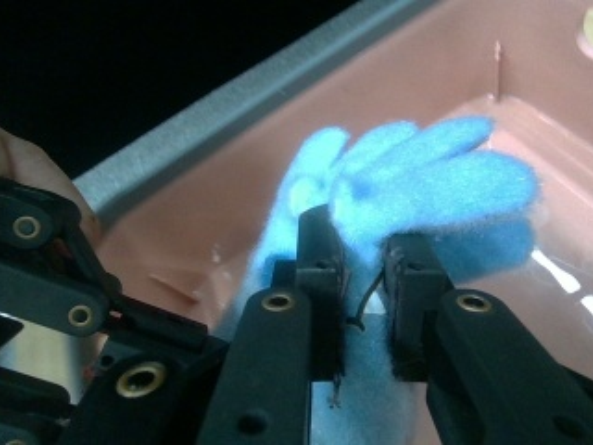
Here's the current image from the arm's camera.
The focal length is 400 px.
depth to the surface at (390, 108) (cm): 22.8
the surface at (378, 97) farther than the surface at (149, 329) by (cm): 12.2
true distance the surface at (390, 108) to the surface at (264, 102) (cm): 7.5
